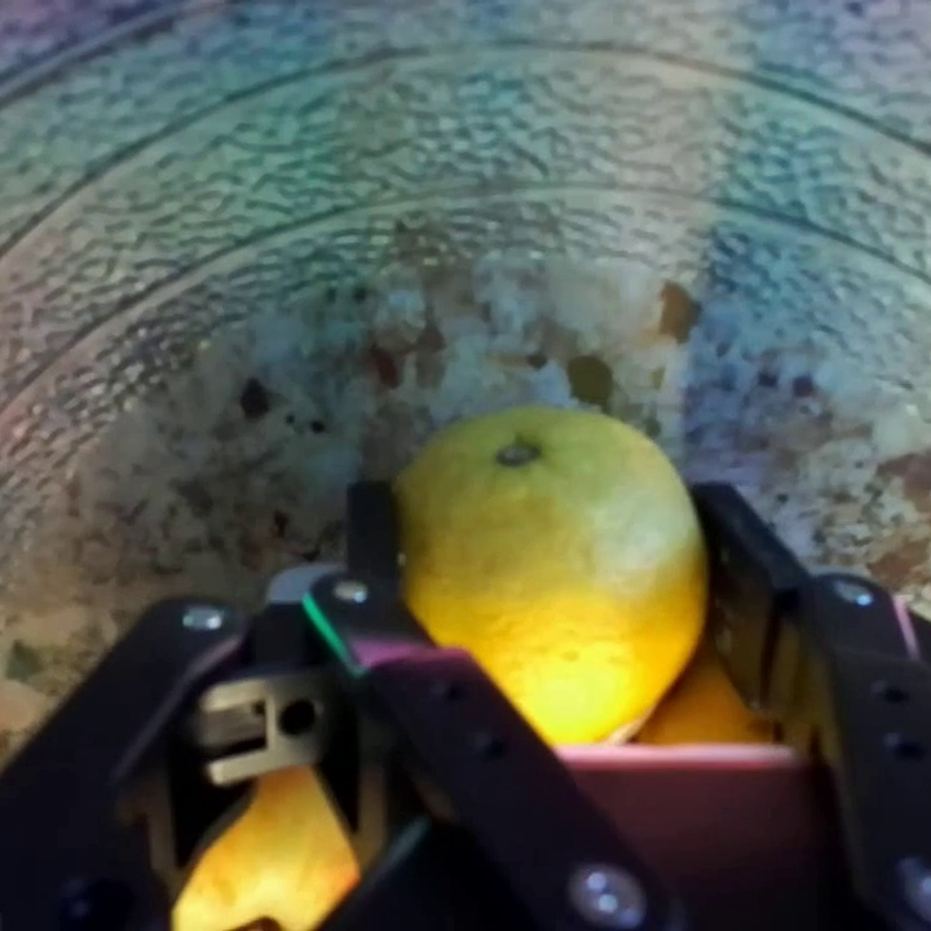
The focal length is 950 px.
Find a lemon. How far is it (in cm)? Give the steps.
Location: (554, 551)
Endpoints: (431, 441), (685, 667)
Size in pixels = √((685 - 431)² + (667 - 441)²) = 340 px
Actual size ≈ 5.4 cm
Depth = focal length × actual size / size in pixels = 950 × 5.4 / 340 = 15.1 cm
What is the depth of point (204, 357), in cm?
19.6
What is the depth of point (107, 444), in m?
0.201
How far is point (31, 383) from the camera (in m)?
0.161
